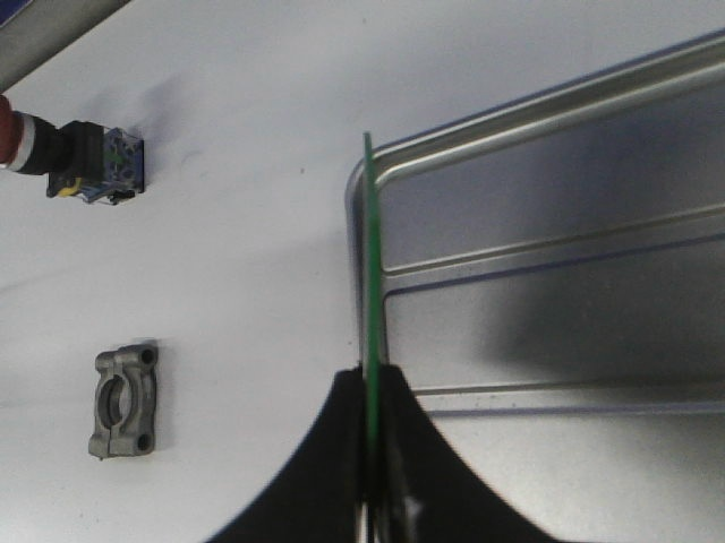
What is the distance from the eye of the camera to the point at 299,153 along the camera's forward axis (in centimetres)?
24.9

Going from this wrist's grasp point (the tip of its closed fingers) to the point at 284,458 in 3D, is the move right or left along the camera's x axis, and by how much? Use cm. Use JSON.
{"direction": "left", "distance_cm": 3.3}

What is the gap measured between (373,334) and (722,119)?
114mm

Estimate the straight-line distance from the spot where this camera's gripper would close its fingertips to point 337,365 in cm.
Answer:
10.5

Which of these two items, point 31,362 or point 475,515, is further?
point 31,362

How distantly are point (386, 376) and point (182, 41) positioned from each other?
27.0cm

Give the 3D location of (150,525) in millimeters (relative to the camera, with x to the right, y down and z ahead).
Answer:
(-100, 128, 269)

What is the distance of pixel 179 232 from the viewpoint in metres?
0.289

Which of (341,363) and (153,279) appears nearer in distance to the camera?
(341,363)

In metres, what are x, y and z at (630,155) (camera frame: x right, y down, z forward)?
(0.081, -0.031, 0.169)

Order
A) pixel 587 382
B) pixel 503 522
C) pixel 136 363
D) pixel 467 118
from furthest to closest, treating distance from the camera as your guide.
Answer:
pixel 136 363 > pixel 467 118 > pixel 587 382 > pixel 503 522

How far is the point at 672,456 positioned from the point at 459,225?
0.305 ft

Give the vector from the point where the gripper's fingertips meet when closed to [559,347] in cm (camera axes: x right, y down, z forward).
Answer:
(5.8, -0.5, 5.5)

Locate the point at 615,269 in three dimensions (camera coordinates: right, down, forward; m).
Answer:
(0.076, 0.003, 0.166)

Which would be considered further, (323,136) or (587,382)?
(323,136)

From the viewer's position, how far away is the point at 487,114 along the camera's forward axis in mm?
190

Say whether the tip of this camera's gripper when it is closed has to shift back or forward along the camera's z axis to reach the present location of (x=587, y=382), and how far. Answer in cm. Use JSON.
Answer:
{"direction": "forward", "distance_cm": 4.9}

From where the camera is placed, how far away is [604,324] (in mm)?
165

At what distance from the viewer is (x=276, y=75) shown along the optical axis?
0.265 meters

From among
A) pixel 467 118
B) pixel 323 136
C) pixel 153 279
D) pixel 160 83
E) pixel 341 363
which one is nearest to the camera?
pixel 467 118

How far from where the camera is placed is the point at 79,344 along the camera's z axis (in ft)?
1.070

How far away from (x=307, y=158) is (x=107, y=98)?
177 millimetres

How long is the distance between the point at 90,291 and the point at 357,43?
0.211 metres

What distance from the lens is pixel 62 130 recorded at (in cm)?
28.4

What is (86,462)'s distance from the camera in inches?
12.04

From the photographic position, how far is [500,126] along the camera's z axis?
190 millimetres

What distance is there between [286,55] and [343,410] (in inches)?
8.30
